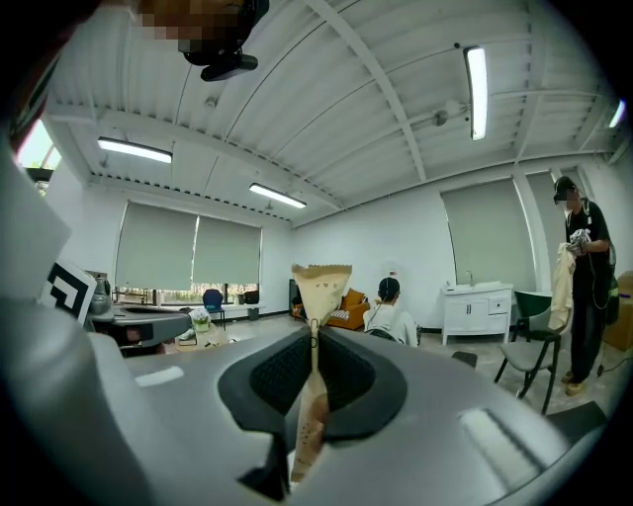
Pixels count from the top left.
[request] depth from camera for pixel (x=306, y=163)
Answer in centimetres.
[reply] Maybe 215.8 centimetres.
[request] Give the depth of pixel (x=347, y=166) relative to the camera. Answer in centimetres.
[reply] The depth is 223.0 centimetres.
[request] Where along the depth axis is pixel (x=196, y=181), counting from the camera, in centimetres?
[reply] Estimated at 221.2 centimetres.
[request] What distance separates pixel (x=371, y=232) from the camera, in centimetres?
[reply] Depth: 300.1 centimetres.
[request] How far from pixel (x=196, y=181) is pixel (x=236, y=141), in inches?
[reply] Around 54.3 inches.
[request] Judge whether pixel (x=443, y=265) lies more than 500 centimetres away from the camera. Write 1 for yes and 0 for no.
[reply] 0
